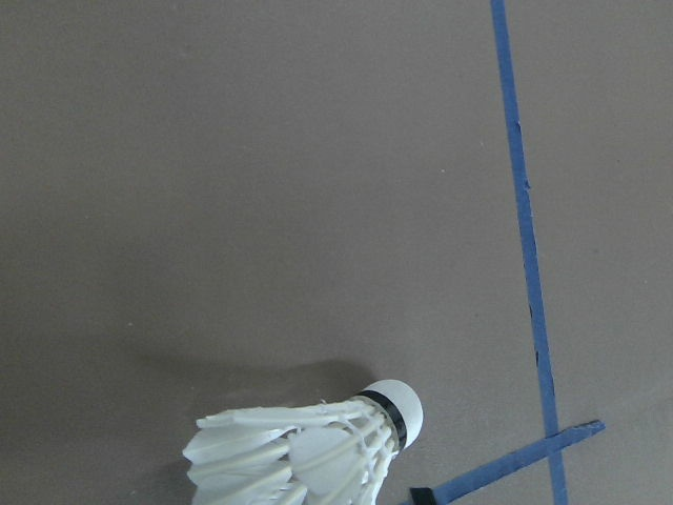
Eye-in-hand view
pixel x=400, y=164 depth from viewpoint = 0.226m
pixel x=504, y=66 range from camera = 0.260m
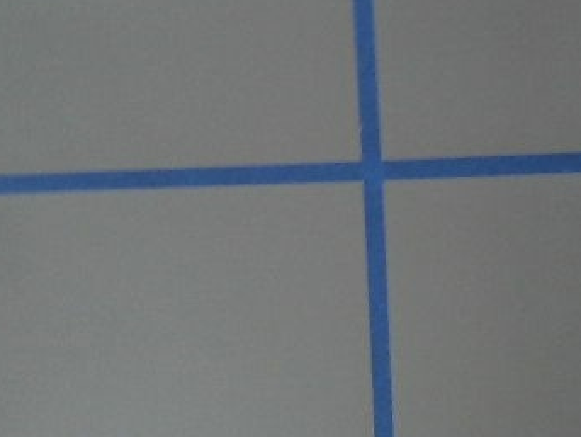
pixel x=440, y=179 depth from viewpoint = 0.393m
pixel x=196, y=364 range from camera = 0.420m
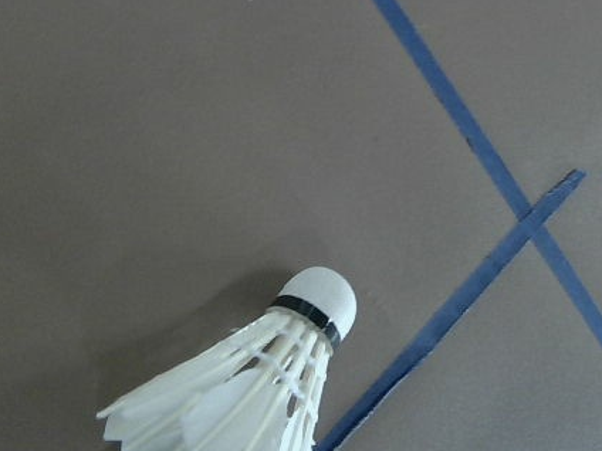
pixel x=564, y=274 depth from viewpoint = 0.302m
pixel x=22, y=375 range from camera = 0.209m
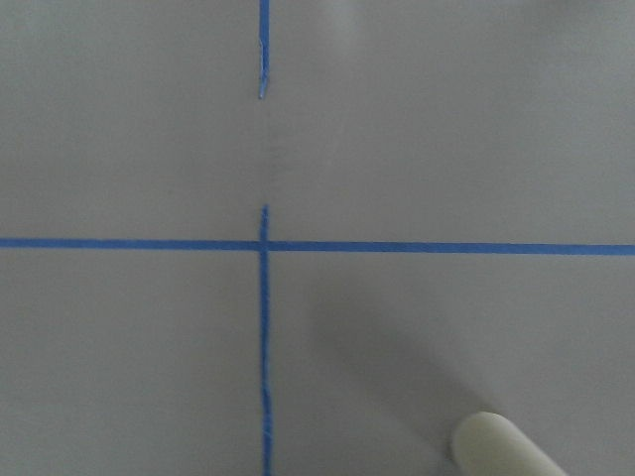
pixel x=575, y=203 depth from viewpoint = 0.441m
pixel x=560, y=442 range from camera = 0.437m
